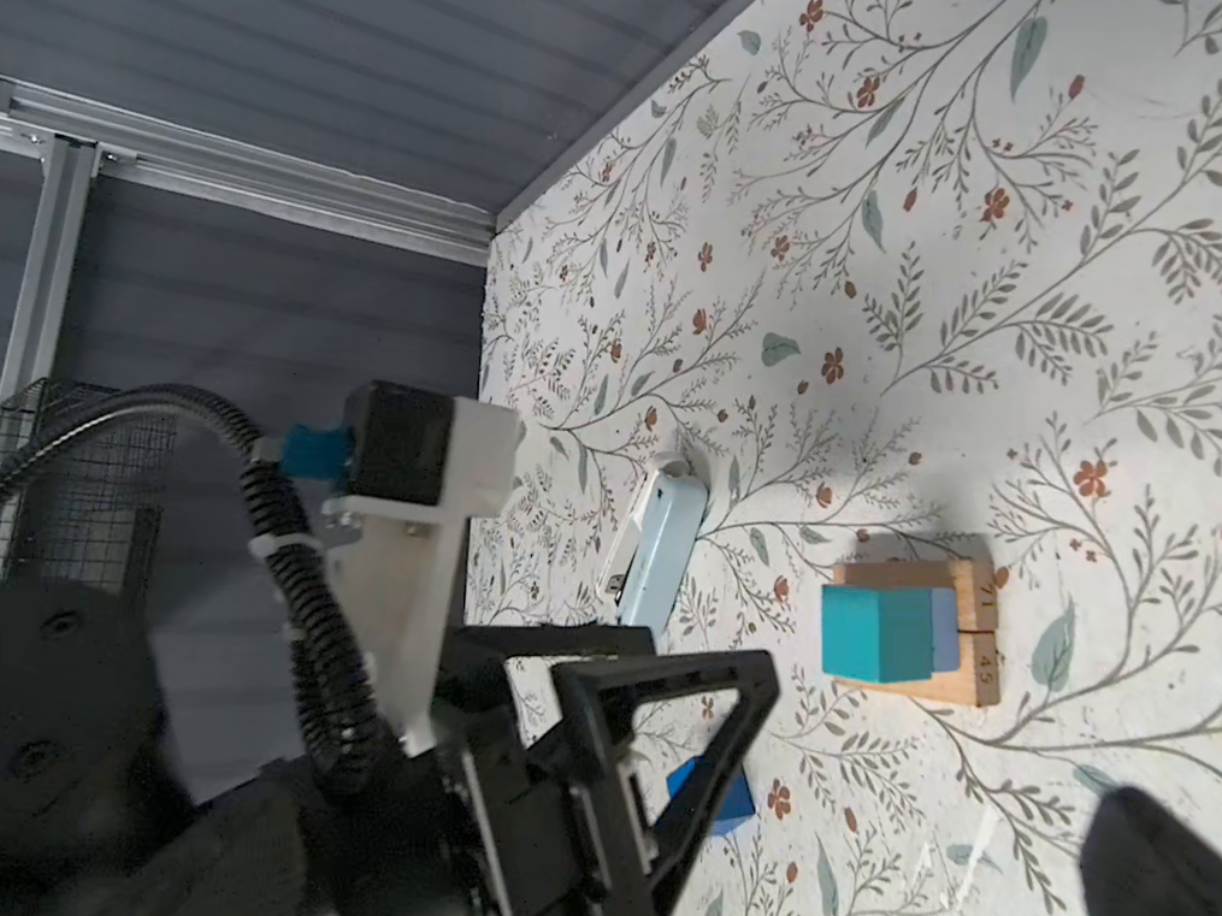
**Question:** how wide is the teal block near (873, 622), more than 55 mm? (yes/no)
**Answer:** no

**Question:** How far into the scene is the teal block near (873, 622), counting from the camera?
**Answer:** about 286 mm

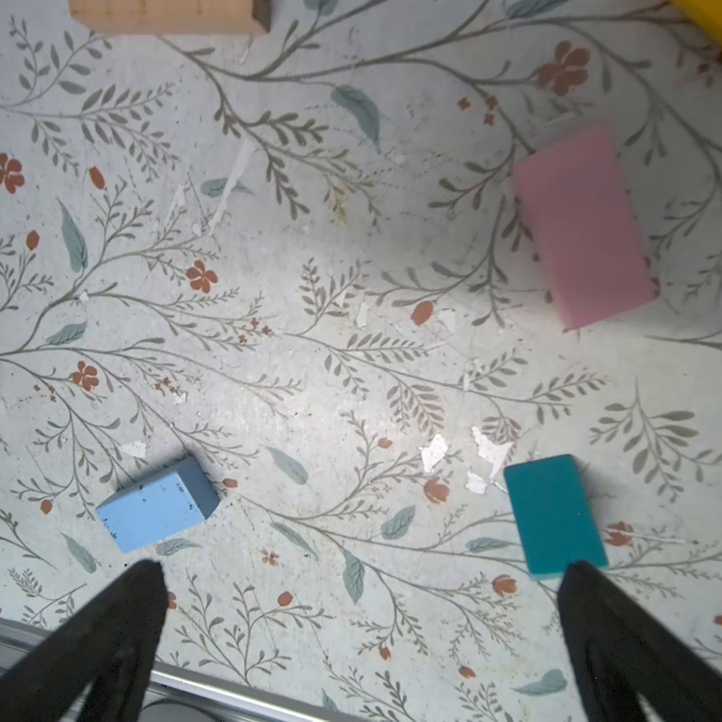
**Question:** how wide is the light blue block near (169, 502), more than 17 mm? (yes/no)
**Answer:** yes

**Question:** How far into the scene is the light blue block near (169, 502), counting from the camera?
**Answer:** about 204 mm

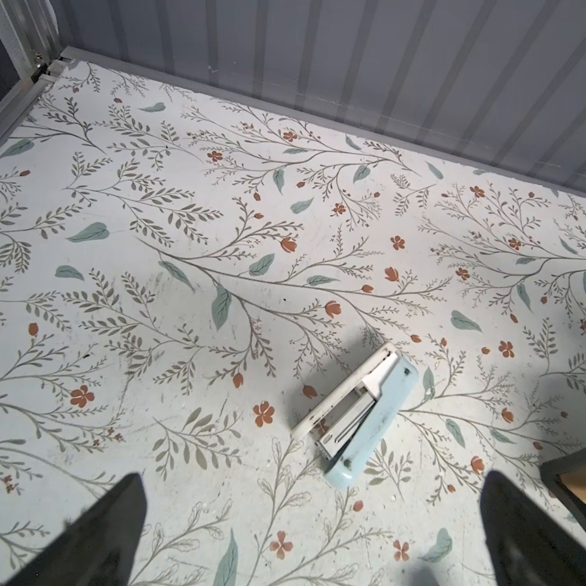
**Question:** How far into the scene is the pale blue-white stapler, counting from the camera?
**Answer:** about 253 mm

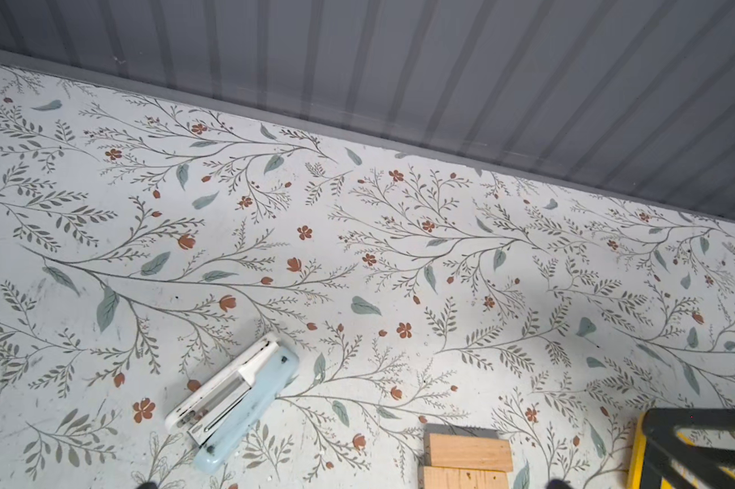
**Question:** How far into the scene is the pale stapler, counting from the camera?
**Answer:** about 290 mm

